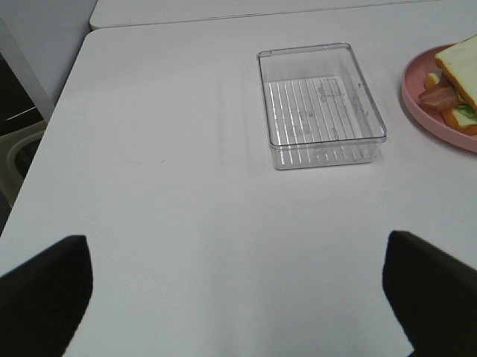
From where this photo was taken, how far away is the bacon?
18.4 inches
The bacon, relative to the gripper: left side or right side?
right
